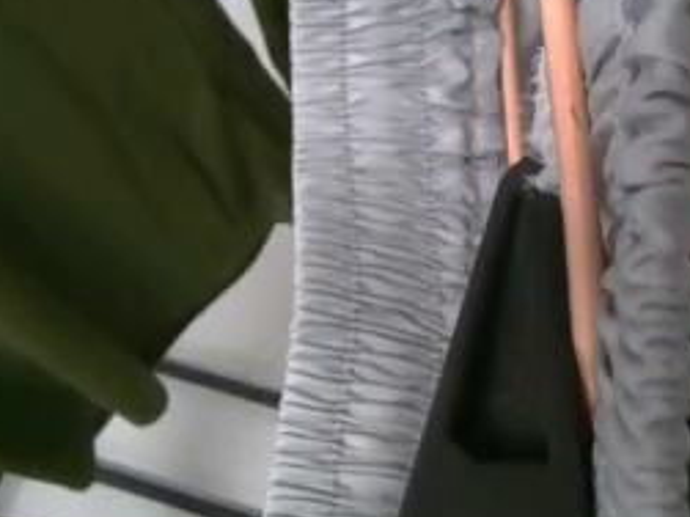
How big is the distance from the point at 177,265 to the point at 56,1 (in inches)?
9.14

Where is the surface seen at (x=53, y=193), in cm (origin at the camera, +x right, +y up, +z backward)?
(-16.6, 3.9, -55.4)

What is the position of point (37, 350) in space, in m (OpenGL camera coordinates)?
(-0.183, -0.055, -0.582)

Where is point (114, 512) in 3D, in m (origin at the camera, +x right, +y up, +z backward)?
(-0.265, -0.300, -1.129)

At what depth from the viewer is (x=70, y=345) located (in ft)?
1.98

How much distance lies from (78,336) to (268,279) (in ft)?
1.97

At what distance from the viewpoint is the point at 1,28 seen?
477 millimetres

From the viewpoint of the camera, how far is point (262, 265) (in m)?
1.21

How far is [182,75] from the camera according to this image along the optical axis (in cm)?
59.9

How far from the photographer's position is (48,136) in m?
0.53

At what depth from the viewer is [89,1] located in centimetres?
51.6

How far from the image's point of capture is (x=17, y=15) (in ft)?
1.58

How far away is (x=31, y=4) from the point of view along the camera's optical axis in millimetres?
484

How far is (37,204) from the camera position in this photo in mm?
547

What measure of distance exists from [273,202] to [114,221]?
0.15 m

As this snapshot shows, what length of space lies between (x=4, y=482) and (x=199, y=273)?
0.61m
